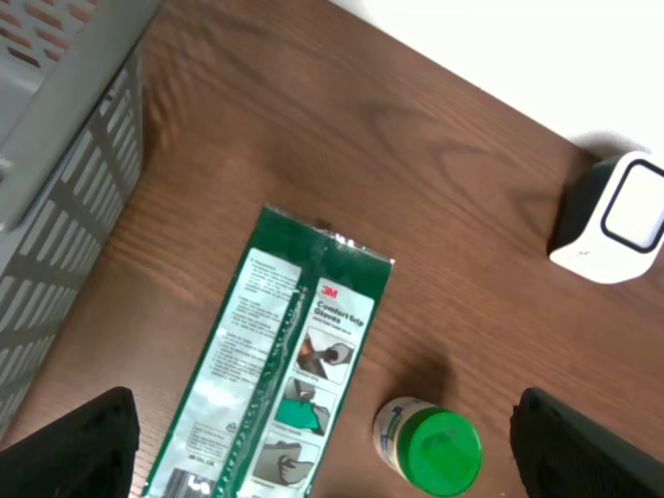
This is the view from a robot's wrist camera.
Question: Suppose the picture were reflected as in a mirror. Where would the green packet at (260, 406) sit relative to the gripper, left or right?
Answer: right

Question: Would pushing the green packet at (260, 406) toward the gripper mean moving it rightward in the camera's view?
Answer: yes

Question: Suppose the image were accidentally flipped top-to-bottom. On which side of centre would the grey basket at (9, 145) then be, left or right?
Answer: left

